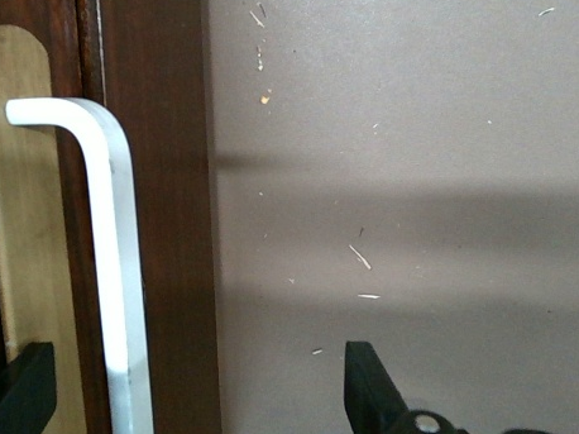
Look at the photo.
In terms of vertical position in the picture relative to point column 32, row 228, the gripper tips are further down.
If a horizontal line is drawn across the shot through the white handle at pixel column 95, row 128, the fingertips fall below it.
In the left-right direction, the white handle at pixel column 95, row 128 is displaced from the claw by 3 cm to the left.
